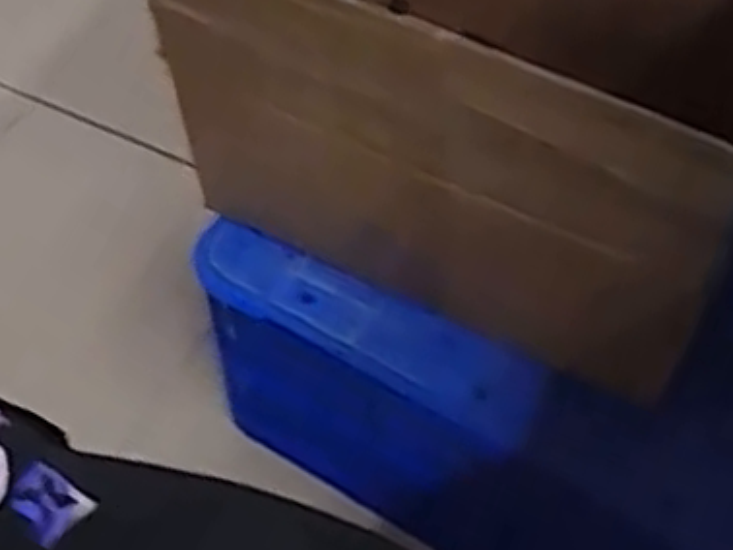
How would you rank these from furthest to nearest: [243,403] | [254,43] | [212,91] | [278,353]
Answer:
[243,403]
[278,353]
[212,91]
[254,43]

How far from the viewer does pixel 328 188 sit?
90.4 centimetres

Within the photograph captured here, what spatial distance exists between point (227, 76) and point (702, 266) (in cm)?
37.2

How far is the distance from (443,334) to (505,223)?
0.615ft

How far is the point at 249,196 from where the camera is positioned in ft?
3.216

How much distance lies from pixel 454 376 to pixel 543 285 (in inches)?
5.35

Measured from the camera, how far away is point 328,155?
86.7cm

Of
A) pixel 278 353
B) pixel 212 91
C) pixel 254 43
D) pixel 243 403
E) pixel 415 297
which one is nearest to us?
pixel 254 43

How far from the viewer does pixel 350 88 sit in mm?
781

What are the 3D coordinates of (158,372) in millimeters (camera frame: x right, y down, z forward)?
(-202, 94, 1151)

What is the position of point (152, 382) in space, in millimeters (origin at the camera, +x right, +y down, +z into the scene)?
(-207, 103, 1151)

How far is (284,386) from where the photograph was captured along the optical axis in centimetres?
112.0

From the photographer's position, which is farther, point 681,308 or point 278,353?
point 278,353

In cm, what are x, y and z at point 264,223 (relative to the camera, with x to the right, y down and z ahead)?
(-8.8, -4.6, 100.7)

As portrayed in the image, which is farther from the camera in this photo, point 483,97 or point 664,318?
point 664,318

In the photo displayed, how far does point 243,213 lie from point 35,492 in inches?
21.26

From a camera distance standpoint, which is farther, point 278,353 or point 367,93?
point 278,353

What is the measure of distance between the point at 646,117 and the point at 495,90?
102 mm

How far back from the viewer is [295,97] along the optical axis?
0.824 metres

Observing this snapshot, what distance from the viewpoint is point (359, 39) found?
2.410 feet

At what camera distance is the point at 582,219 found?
77.1cm

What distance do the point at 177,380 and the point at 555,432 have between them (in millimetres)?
398

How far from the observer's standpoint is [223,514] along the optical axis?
57.6cm
